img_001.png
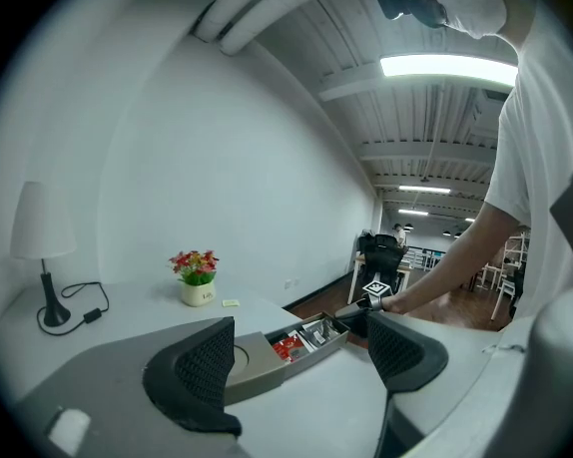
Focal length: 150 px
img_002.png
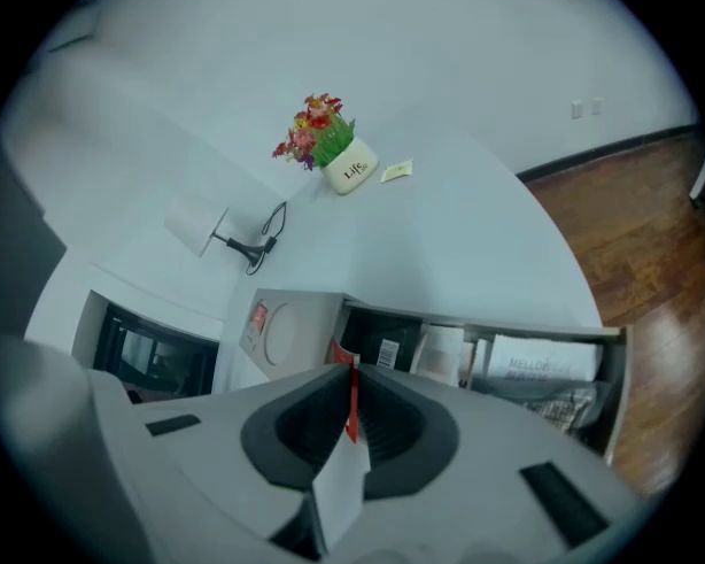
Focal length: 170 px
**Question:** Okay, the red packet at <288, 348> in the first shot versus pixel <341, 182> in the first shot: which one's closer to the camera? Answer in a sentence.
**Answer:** The red packet at <288, 348> in the first shot is closest.

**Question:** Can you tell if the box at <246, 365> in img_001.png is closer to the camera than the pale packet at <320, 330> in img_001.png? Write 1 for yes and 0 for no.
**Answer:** 1

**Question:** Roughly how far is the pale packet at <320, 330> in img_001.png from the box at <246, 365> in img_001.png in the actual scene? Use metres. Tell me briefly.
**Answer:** About 0.24m apart.

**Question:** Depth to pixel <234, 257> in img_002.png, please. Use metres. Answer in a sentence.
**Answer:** The camera is 0.82m from pixel <234, 257> in img_002.png.

